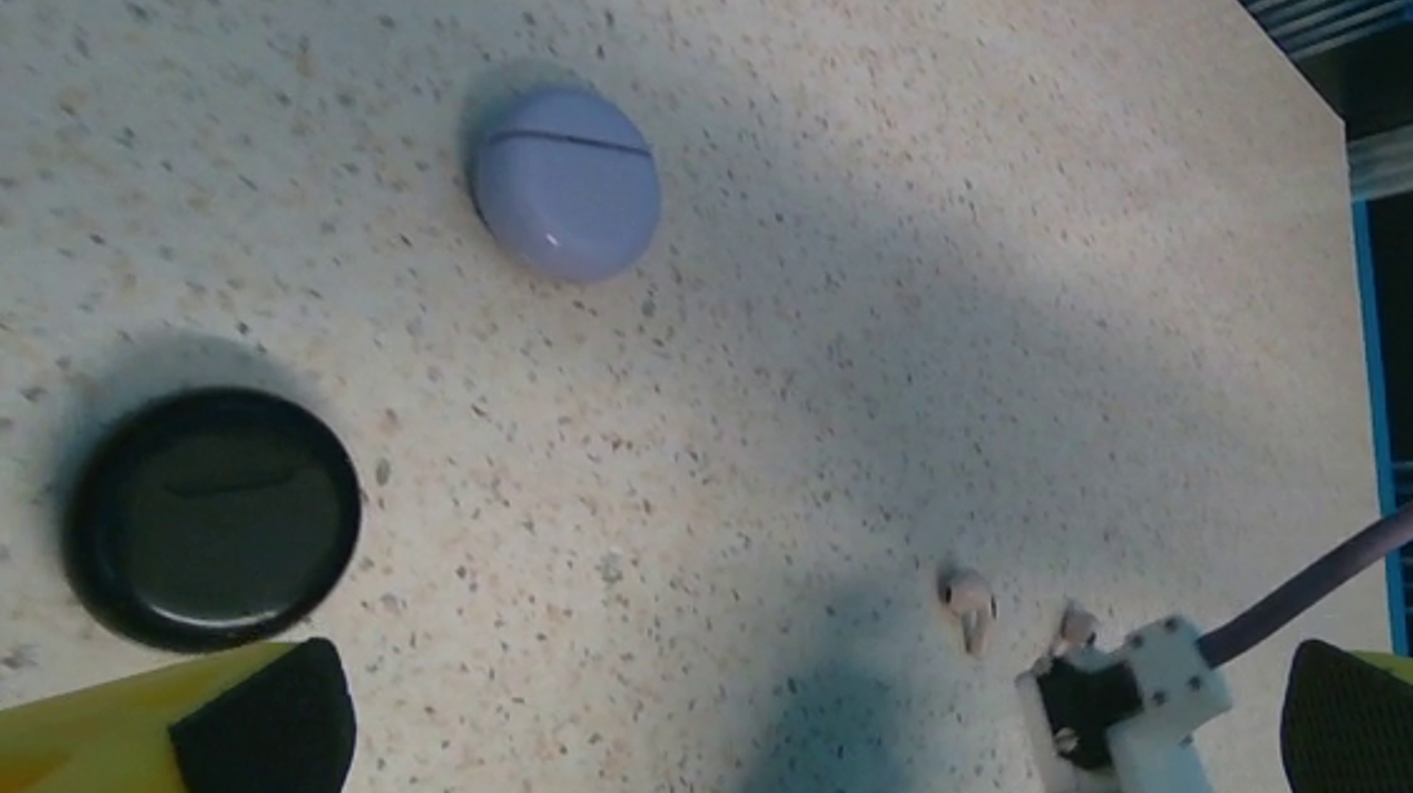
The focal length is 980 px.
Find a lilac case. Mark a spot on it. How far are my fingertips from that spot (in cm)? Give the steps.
Where the fingertips would meet: at (816, 698), depth ≈ 9.3 cm
Lilac case: at (563, 181), depth ≈ 23.6 cm
Ahead = object depth - fingertip depth = 23.6 - 9.3 = 14.3 cm
Right of the fingertips ≈ -5.9 cm
Down from the fingertips ≈ -7.2 cm
Distance = sqrt(ahead^2 + right^2 + down^2) = sqrt(14.3^2 + (-5.9)^2 + (-7.2)^2) = 17.1 cm
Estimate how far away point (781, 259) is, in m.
0.313
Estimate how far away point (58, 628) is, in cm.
17.1
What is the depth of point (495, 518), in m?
0.232
